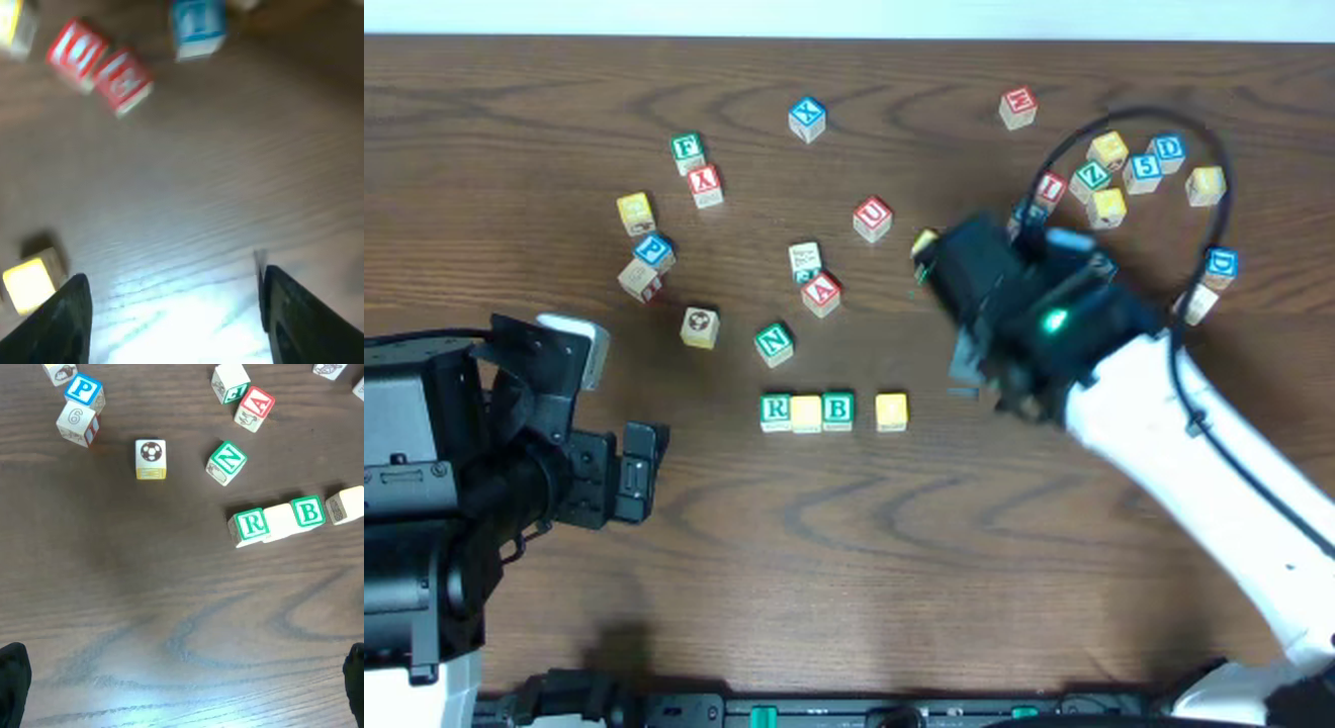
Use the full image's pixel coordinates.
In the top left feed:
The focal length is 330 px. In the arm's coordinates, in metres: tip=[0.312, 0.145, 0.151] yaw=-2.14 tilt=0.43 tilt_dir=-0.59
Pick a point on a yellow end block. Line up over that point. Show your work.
Yellow end block: at (27, 281)
Spot straight below the gripper: (168, 226)
Offset right in the image ≈ -0.097 m
Offset up in the image ≈ -0.035 m
Image right, in the arm's axes = (cos(yaw), sin(yaw)) = (cos(-2.14), sin(-2.14)) = (-0.539, -0.842)
Image up, in the arm's axes = (-sin(yaw), cos(yaw)) = (0.842, -0.539)
Move = offset right · image right + offset up · image up = -0.097 · (-0.539, -0.842) + (-0.035) · (0.842, -0.539) = (0.023, 0.101) m
New position = tip + move = (0.312, 0.145) + (0.023, 0.101) = (0.335, 0.246) m
Length of the move = √(0.023² + 0.101²) = 0.104 m
Lined up before the move (within 0.02 m)? 0.104 ≥ 0.02, so no
